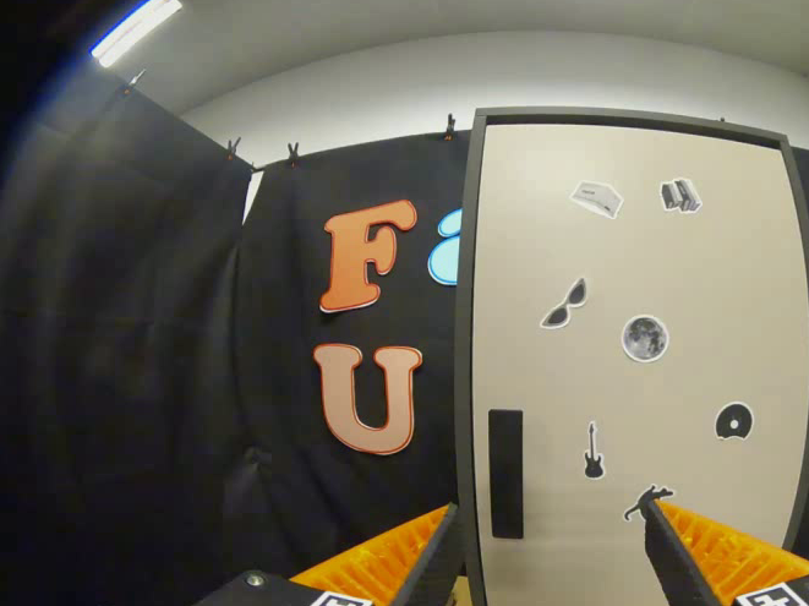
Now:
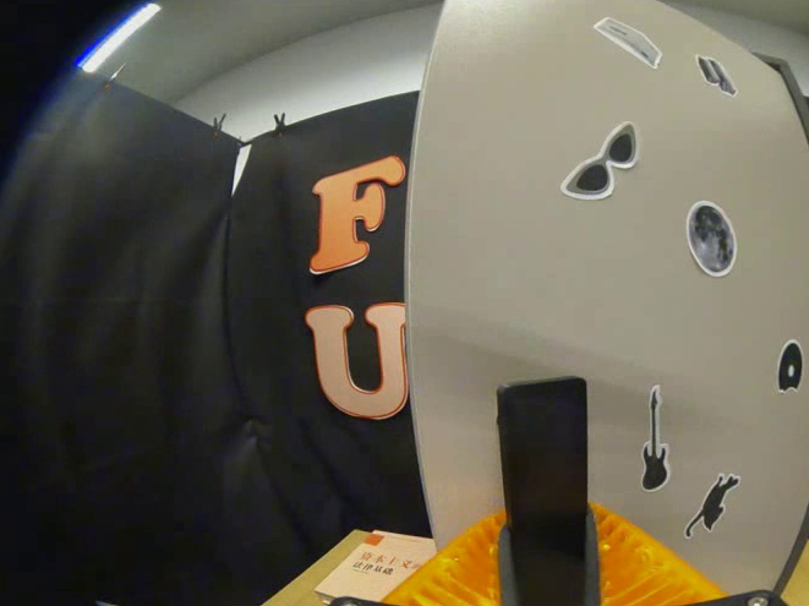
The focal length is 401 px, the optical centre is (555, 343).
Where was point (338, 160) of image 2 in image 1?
[350, 199]
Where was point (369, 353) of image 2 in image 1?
[376, 392]
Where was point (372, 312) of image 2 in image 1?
[381, 354]
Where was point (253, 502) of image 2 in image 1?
[253, 524]
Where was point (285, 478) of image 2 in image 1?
[285, 502]
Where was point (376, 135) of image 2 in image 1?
[388, 176]
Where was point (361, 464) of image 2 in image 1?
[362, 496]
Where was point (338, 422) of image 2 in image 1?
[341, 456]
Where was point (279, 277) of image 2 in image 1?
[288, 311]
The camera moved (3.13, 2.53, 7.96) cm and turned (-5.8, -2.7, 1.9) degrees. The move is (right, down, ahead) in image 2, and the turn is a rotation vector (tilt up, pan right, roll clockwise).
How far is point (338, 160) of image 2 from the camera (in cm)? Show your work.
Match in image 1: (350, 199)
Lens distortion: too large to triangulate
Estimated depth ≈ 80.9 cm
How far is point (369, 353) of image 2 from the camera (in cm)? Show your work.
Match in image 1: (376, 392)
Lens distortion: too large to triangulate
Estimated depth ≈ 79.4 cm
